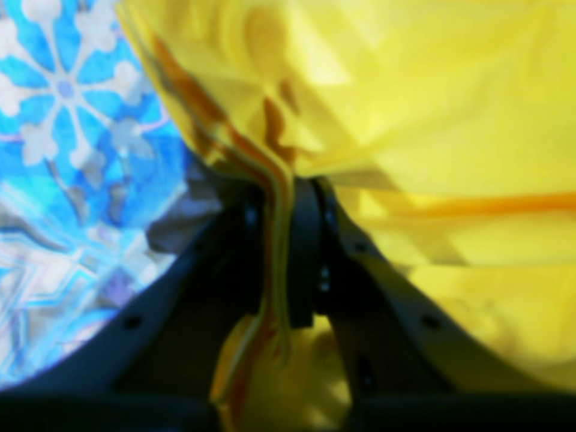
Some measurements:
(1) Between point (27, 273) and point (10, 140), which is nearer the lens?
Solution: Point (10, 140).
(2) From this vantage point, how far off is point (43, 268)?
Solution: 0.131 m.
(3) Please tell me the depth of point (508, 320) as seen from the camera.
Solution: 0.134 m.
